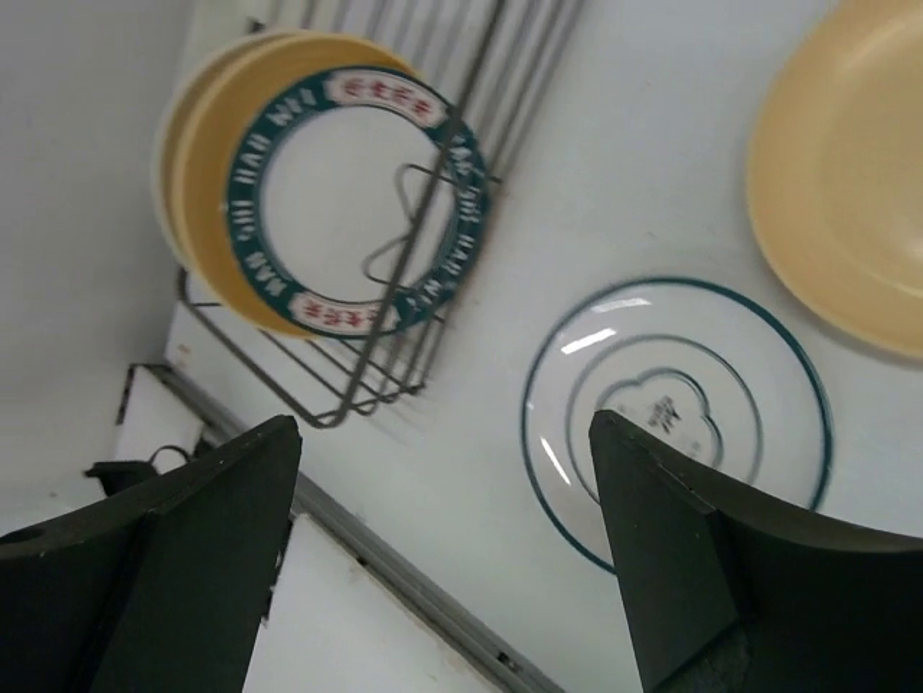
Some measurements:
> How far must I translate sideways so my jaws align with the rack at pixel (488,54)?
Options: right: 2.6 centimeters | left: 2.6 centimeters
right: 2.6 centimeters
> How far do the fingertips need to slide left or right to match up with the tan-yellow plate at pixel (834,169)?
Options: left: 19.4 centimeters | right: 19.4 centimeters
right: 19.4 centimeters
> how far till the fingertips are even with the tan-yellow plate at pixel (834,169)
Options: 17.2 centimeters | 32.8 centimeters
17.2 centimeters
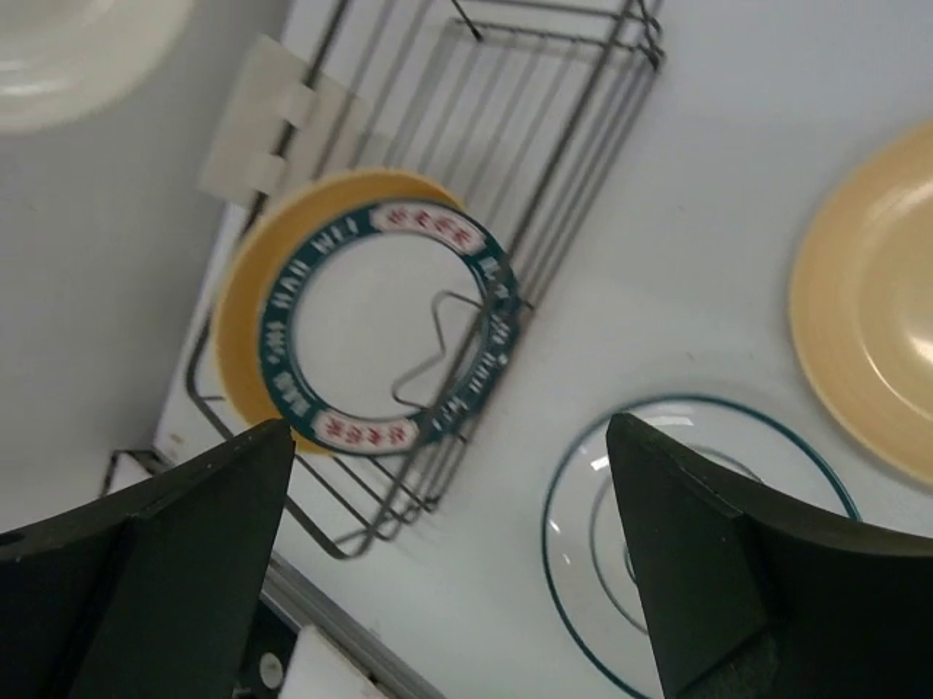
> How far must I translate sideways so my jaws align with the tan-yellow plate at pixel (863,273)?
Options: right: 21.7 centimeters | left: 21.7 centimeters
right: 21.7 centimeters
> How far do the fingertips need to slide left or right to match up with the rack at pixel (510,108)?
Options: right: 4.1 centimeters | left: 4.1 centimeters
right: 4.1 centimeters
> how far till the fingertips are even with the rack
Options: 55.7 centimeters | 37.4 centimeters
37.4 centimeters
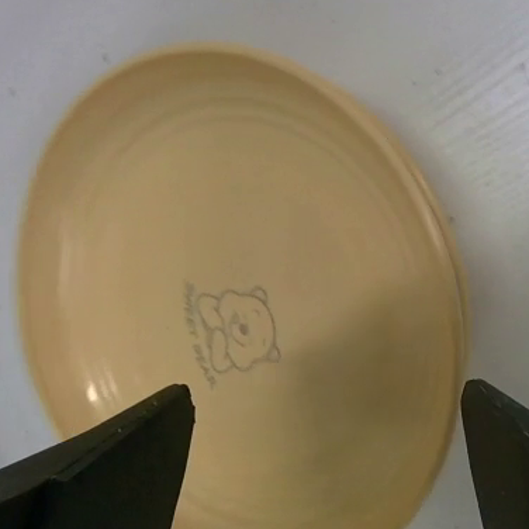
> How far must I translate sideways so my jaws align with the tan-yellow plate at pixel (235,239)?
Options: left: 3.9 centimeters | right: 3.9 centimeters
left: 3.9 centimeters
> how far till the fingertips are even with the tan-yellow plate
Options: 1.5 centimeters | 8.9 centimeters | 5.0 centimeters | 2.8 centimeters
8.9 centimeters
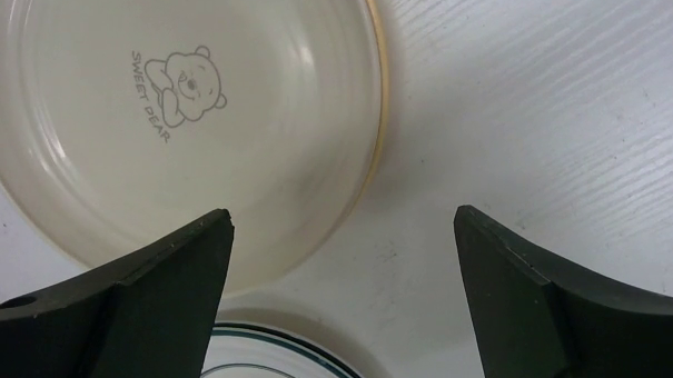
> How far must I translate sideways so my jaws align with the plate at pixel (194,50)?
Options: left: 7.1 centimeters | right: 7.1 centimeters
left: 7.1 centimeters
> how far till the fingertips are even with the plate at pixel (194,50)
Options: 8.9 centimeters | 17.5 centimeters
8.9 centimeters
